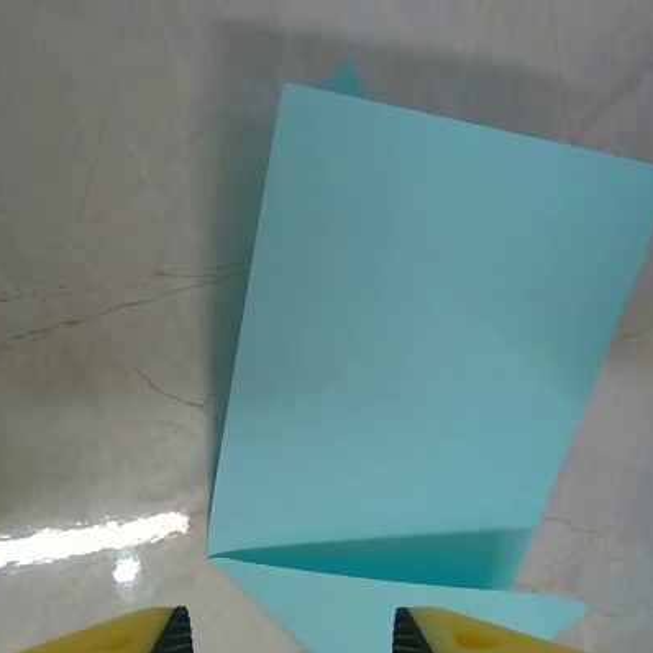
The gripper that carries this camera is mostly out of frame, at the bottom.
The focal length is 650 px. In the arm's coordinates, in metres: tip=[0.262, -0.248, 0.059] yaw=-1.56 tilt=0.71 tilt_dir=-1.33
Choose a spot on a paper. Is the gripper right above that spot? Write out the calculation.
Paper: at (447, 263)
Spot straight below the gripper: (148, 528)
Offset right in the picture ≈ 0.062 m
Offset up in the picture ≈ 0.047 m
Picture right, in the arm's axes = (cos(yaw), sin(yaw)) = (cos(-1.56), sin(-1.56)) = (0.011, -1.000)
Picture up, in the arm's axes = (-sin(yaw), cos(yaw)) = (1.000, 0.011)
Move = offset right × picture right + offset up × picture up = 0.062 × (0.011, -1.000) + 0.047 × (1.000, 0.011) = (0.048, -0.061) m
Target = tip + move = (0.262, -0.248) + (0.048, -0.061) = (0.310, -0.309) m
Distance to move = √(0.048² + (-0.061)²) = 0.078 m
Lined up (within 0.02 m)? 0.078 ≥ 0.02, so no
